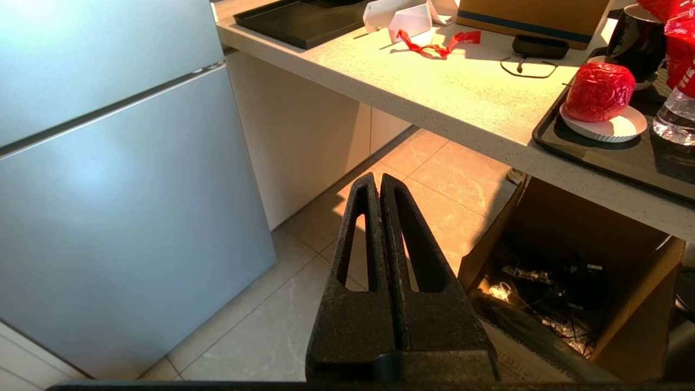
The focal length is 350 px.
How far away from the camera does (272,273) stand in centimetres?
129.6

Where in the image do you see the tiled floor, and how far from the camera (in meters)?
(434,200), 1.551 meters

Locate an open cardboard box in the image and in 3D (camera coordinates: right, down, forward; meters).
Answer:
(569,255), at (0.766, 0.205, 1.199)

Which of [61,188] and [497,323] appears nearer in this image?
[61,188]

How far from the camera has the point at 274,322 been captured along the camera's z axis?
1169 mm

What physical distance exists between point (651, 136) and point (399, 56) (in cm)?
41.1

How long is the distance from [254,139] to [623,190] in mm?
889

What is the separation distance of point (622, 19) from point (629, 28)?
0.060ft

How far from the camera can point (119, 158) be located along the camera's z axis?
705 mm

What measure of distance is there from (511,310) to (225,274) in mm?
883

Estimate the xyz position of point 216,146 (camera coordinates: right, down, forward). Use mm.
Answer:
(-323, -123, 869)

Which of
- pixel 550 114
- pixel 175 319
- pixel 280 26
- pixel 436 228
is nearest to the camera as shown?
pixel 550 114

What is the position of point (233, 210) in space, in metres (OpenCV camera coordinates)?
(-0.329, 0.041, 1.010)

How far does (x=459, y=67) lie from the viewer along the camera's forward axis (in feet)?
2.042

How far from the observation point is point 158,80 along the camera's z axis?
27.29 inches

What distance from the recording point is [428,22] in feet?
2.422

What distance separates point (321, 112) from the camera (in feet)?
3.998

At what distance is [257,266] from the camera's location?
122.0cm

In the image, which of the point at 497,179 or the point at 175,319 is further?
the point at 497,179
